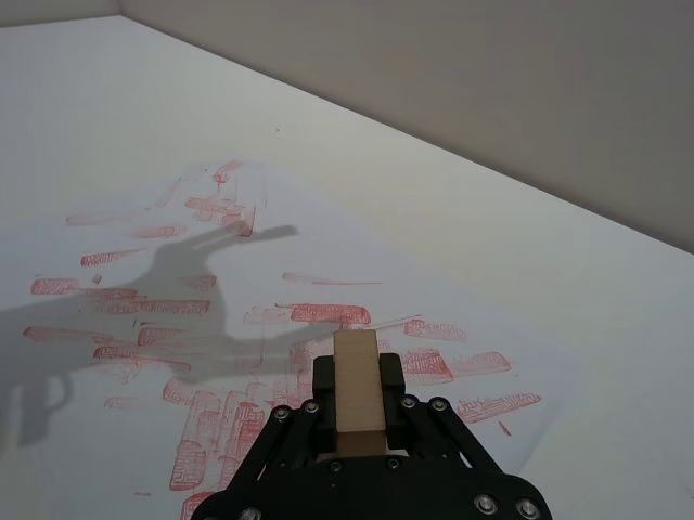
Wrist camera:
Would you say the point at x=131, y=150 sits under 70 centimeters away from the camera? yep
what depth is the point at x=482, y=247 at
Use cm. 29.2 centimeters
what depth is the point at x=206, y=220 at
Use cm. 29.0 centimeters
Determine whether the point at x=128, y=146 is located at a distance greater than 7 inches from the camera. yep
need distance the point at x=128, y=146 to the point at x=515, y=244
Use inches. 12.6 inches
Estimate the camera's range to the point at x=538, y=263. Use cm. 28.6 centimeters
